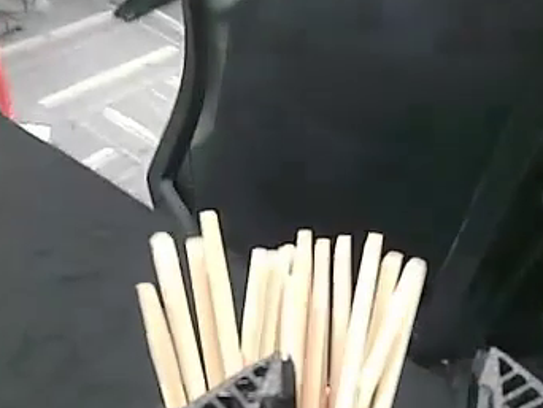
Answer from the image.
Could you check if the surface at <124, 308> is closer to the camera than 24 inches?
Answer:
yes
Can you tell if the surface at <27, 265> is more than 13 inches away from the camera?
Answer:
yes
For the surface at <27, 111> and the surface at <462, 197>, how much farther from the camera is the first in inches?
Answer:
32.2 inches
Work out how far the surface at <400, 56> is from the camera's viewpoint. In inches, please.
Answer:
21.2 inches
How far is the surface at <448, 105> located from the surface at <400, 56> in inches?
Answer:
2.1 inches
